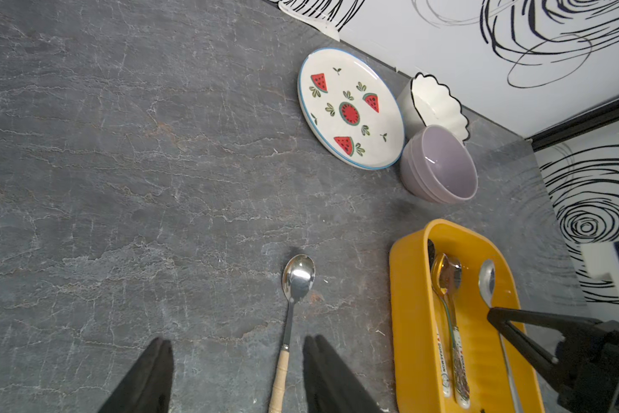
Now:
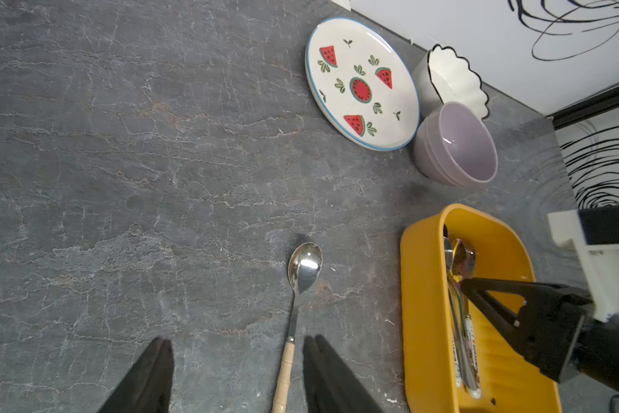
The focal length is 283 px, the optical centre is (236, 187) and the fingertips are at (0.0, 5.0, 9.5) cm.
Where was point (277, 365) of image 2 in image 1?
[272, 372]
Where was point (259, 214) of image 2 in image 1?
[255, 228]
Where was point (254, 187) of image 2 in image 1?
[251, 202]
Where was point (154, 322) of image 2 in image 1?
[156, 329]
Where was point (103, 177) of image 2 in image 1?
[111, 192]
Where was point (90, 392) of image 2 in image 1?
[94, 395]
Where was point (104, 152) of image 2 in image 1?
[112, 169]
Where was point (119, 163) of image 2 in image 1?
[125, 179]
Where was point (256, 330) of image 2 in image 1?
[253, 339]
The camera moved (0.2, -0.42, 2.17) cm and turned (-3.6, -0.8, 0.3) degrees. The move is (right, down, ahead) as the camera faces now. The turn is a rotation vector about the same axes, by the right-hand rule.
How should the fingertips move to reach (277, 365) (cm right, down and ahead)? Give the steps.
Match in image 1: (272, 372)
Lens distortion: small
Corrected for the turn = (272, 372) rotated by (3.6, 0.8, -0.3) degrees = (275, 348)
Parallax in y = 348 − 365 = -17 px
Pixels from centre = 348 − 187 = 161 px
Depth = (focal length × move down − pixels from centre × move ahead) ÷ parallax = (283 × (-0.42) − 161 × 2.17) ÷ (-17) = (-118.86 − 349.37) ÷ (-17) = -468.23 ÷ (-17) = 27.5 cm
Right of the camera ≈ 3.9 cm
Down from the camera ≈ 16.1 cm
From the fingertips = (right, down, depth) − fingertips = (3.9, 16.1, 27.5) − (0.0, 5.0, 9.5) = (3.9, 11.1, 18.0) cm
Would the fingertips close on that exact spot? no
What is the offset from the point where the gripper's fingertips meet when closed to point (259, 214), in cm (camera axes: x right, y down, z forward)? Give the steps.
Match in image 1: (255, 228)
Lens distortion: small
Corrected for the turn = (255, 228) rotated by (3.6, 0.8, -0.3) degrees = (259, 210)
Parallax in y = 210 − 214 = -4 px, too small to triangulate
Estimated depth ≈ 31.1 cm
Right of the camera ≈ 2.5 cm
Down from the camera ≈ 2.8 cm
From the fingertips = (right, down, depth) − fingertips = (2.5, 2.8, 31.1) − (0.0, 5.0, 9.5) = (2.5, -2.2, 21.6) cm
Would the fingertips close on that exact spot? no
